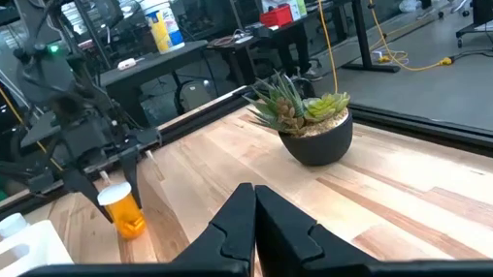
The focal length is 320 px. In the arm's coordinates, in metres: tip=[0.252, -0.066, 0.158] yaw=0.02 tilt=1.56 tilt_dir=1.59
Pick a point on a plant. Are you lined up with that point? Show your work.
Plant: pixel (285, 113)
Spot straight below the gripper: below the image
Error right in the image ≈ 0.040 m
Error up in the image ≈ 0.303 m
Image right, in the arm's axes = (cos(yaw), sin(yaw)) = (cos(0.02), sin(0.02)) = (1.000, 0.020)
Image up, in the arm's axes = (-sin(yaw), cos(yaw)) = (-0.020, 1.000)
Move = error right * image right + error up * image up = 0.040 * (1.000, 0.020) + 0.303 * (-0.020, 1.000) = (0.034, 0.304) m
New position = tip + move = (0.252, -0.066) + (0.034, 0.304) = (0.286, 0.238) m
Distance to move = sqrt(0.034^2 + 0.304^2) = 0.306 m
Lined up (within 0.02 m)? 0.306 >= 0.02, so no
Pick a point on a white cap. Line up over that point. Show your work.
White cap: pixel (113, 194)
Spot straight below the gripper: below the image
Error right in the image ≈ -0.211 m
Error up in the image ≈ 0.271 m
Image right, in the arm's axes = (cos(yaw), sin(yaw)) = (cos(0.02), sin(0.02)) = (1.000, 0.020)
Image up, in the arm's axes = (-sin(yaw), cos(yaw)) = (-0.020, 1.000)
Move = error right * image right + error up * image up = -0.211 * (1.000, 0.020) + 0.271 * (-0.020, 1.000) = (-0.216, 0.267) m
New position = tip + move = (0.252, -0.066) + (-0.216, 0.267) = (0.036, 0.201) m
Distance to move = sqrt((-0.216)^2 + 0.267^2) = 0.343 m
Lined up before moving (within 0.02 m)? 0.343 >= 0.02, so no
